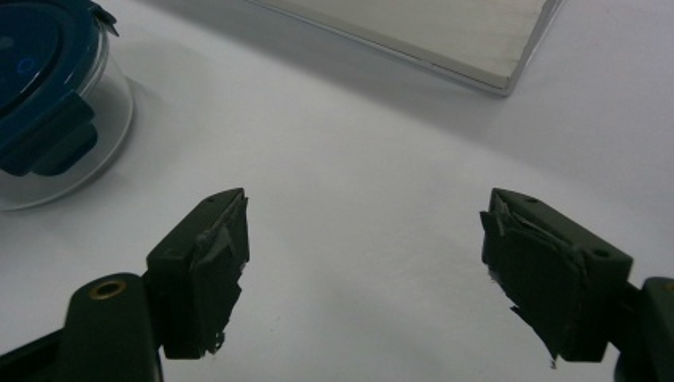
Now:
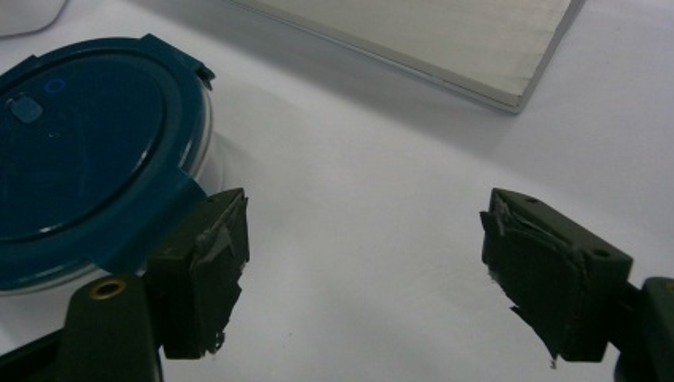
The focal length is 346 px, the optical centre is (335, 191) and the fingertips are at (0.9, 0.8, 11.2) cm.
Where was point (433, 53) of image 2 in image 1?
[421, 36]
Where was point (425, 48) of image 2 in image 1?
[413, 31]
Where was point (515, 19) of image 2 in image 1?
[505, 3]
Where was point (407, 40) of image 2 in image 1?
[395, 24]
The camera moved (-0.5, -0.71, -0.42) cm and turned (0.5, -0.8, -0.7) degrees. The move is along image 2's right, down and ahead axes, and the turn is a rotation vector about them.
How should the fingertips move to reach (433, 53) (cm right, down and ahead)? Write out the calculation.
Same point in image 1: (421, 36)
Lens distortion: small
Without the rotation = (421, 36) rotated by (-0.5, 0.8, 0.7) degrees = (428, 40)
Shift in y = 40 − 53 = -13 px
Pixels from centre = 40 − 191 = -151 px
Depth = (focal length × move down − pixels from centre × move ahead) ÷ shift = (346 × (-0.71) − (-151) × (-0.42)) ÷ (-13) = (-245.66 − 63.42) ÷ (-13) = -309.08 ÷ (-13) = 23.8 cm
Right of the camera = (x − centre x) × depth ÷ focal length = (433 − 335) × 23.8 ÷ 346 = 6.7 cm
Down from the camera = (y − centre y) × depth ÷ focal length = (53 − 191) × 23.8 ÷ 346 = -9.5 cm
From the fingertips = (right, down, depth) − fingertips = (6.7, -9.5, 23.8) − (0.9, 0.8, 11.2) = (5.8, -10.3, 12.6) cm
Between the fingers? no
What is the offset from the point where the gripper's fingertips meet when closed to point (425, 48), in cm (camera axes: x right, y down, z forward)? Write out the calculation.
Same point in image 1: (413, 31)
Lens distortion: small
Without the rotation = (413, 31) rotated by (-0.5, 0.8, 0.7) degrees = (420, 35)
Shift in y = 35 − 48 = -13 px
Pixels from centre = 35 − 191 = -156 px
Depth = (focal length × move down − pixels from centre × move ahead) ÷ shift = (346 × (-0.71) − (-156) × (-0.42)) ÷ (-13) = (-245.66 − 65.52) ÷ (-13) = -311.18 ÷ (-13) = 23.9 cm
Right of the camera = (x − centre x) × depth ÷ focal length = (425 − 335) × 23.9 ÷ 346 = 6.2 cm
Down from the camera = (y − centre y) × depth ÷ focal length = (48 − 191) × 23.9 ÷ 346 = -9.9 cm
From the fingertips = (right, down, depth) − fingertips = (6.2, -9.9, 23.9) − (0.9, 0.8, 11.2) = (5.3, -10.7, 12.7) cm
Between the fingers? no
